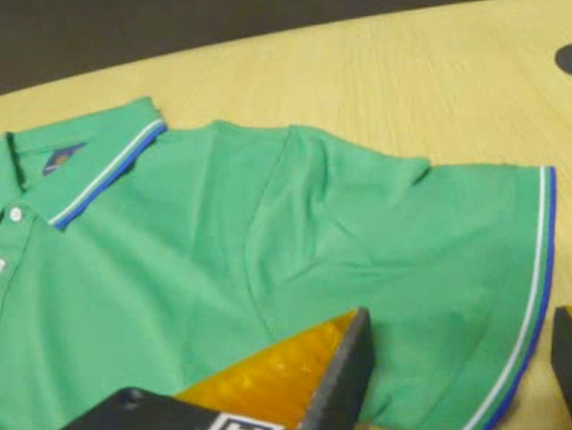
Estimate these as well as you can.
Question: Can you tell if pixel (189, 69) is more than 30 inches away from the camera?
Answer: no

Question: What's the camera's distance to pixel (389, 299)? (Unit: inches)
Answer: about 6.7 inches

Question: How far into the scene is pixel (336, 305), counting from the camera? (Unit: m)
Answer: about 0.178 metres

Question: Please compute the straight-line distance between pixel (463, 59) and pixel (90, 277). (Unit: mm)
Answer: about 268 millimetres

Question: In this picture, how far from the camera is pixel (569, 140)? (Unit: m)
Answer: about 0.195 metres

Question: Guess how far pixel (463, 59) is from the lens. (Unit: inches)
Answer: about 10.6 inches

